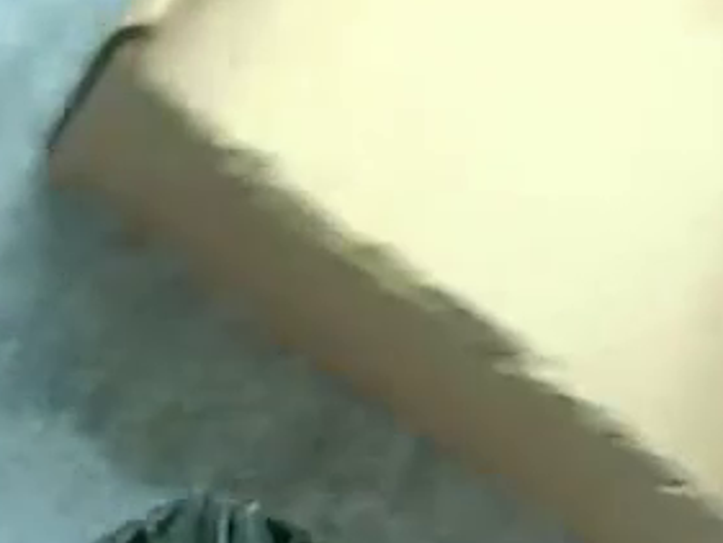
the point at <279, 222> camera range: 14.8 centimetres
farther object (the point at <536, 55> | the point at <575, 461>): the point at <536, 55>
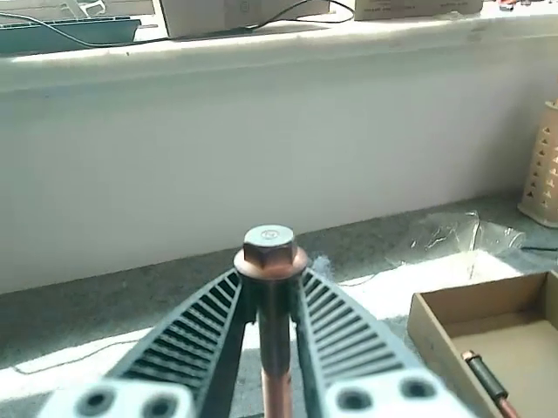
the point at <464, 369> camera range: 30.4 centimetres
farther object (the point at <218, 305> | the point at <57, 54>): the point at <57, 54>
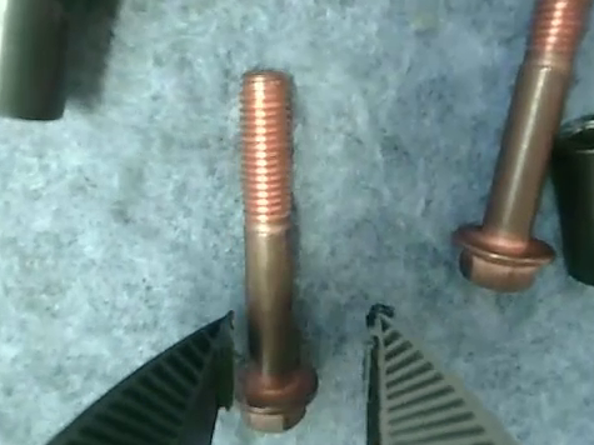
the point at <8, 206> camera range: 10.6 centimetres
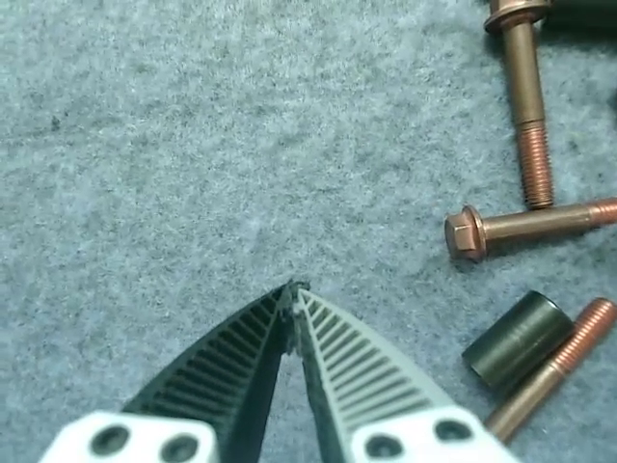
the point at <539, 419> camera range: 15.4 centimetres
